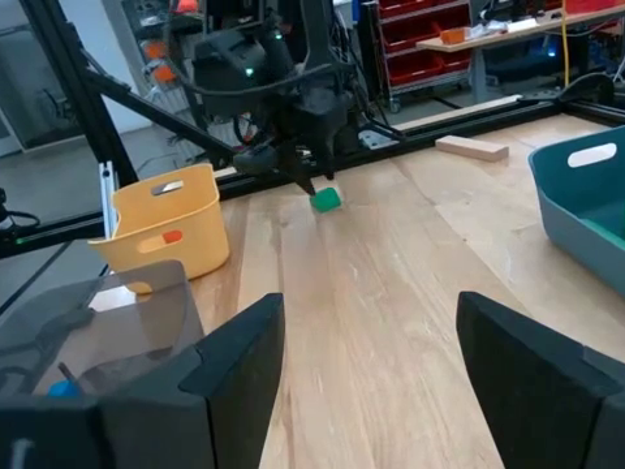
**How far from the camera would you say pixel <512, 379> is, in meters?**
about 0.078 m

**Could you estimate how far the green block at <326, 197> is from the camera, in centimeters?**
about 55.1 cm

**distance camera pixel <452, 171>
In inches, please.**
about 22.6 in

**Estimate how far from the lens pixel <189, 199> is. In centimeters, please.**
about 60.6 cm

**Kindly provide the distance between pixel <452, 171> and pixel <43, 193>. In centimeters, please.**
about 416.9 cm

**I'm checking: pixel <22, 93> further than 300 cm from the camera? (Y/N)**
Y

